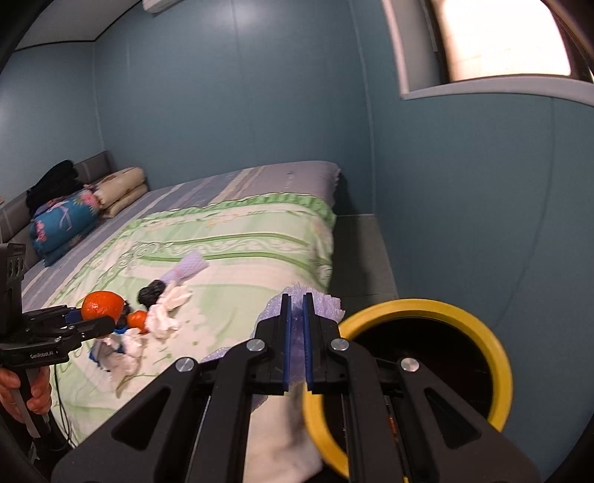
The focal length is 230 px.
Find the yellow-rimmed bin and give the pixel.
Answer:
(498, 356)

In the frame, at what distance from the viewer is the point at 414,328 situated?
0.30m

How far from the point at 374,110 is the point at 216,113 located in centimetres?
117.1

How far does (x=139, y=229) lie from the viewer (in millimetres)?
869

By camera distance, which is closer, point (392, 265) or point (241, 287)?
point (241, 287)

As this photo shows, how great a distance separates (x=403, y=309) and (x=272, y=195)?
0.75 m

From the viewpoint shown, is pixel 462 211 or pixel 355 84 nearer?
pixel 462 211

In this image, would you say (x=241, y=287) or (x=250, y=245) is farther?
(x=250, y=245)

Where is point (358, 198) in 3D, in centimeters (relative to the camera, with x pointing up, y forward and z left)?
(33.3, 169.9, -47.3)

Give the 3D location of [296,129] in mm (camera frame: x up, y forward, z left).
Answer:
(805, 1508, -2)

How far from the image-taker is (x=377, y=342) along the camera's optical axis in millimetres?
316

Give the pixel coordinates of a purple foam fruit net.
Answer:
[327, 304]

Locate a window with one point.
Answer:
[501,37]

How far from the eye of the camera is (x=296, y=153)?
5.258 feet

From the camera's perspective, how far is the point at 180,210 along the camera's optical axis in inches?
42.36

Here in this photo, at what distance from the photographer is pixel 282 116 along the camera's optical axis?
57.99 inches

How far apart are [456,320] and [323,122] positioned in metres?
1.53

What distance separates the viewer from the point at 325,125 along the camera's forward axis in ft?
4.78

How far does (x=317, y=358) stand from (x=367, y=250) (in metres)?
1.35

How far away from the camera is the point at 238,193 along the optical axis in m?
1.13
